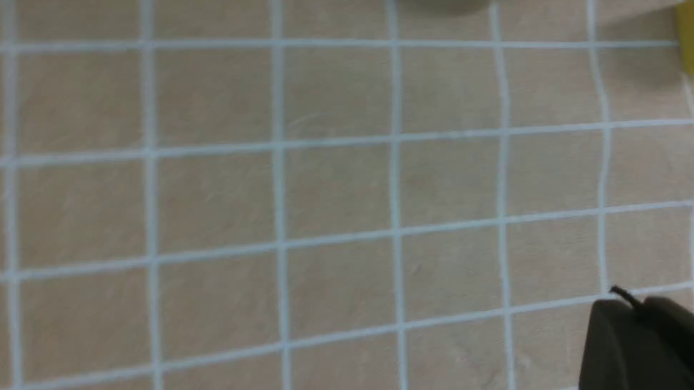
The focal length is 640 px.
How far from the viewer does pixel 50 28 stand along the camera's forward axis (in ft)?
0.822

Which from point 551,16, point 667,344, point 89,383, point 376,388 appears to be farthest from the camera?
point 551,16

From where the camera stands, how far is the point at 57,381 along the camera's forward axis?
247mm

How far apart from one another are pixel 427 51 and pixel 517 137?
56mm

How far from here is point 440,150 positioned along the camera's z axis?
0.910 ft

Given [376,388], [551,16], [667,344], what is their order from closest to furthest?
[667,344], [376,388], [551,16]

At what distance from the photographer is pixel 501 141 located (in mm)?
283

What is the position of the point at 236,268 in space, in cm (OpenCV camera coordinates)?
(-4.4, 2.9, 26.0)

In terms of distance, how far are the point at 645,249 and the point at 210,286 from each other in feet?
0.646

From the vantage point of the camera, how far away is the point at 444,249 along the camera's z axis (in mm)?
277

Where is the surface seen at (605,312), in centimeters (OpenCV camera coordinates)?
(4.3, 2.0, 10.6)

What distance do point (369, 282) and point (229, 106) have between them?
0.303 ft

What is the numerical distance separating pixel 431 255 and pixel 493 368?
0.057 meters

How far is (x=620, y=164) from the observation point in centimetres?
29.4

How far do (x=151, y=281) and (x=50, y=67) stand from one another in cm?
8.9

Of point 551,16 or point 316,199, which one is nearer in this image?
point 316,199

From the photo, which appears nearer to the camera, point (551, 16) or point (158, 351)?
point (158, 351)

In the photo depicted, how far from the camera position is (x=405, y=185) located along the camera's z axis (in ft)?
0.900

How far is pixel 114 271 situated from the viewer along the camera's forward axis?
0.252 metres

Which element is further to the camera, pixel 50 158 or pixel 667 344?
pixel 50 158

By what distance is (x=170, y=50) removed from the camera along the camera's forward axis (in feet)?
0.847

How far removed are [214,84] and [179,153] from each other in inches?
1.22

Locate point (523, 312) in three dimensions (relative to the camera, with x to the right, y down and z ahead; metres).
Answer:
(0.078, 0.052, 0.282)
